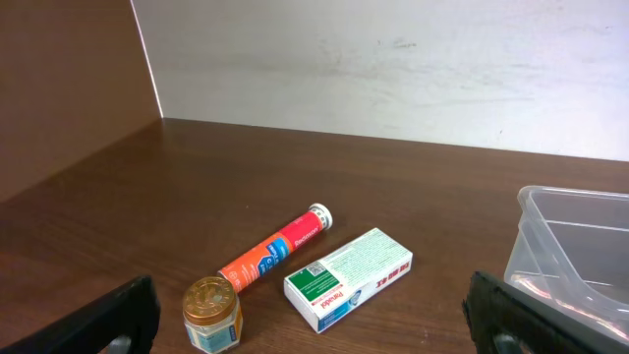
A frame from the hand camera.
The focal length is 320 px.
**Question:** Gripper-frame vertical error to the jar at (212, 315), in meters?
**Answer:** It's 0.118 m down.

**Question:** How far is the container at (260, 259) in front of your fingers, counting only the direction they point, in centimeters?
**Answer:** Approx. 17.4 cm.

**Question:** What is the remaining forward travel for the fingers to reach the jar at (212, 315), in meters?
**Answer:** Roughly 0.091 m.

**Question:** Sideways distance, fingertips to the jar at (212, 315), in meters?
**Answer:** Close to 0.073 m to the left.

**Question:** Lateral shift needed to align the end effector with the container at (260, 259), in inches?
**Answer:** About 2.1 in to the left.

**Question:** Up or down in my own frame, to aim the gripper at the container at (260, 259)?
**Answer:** Shift down.

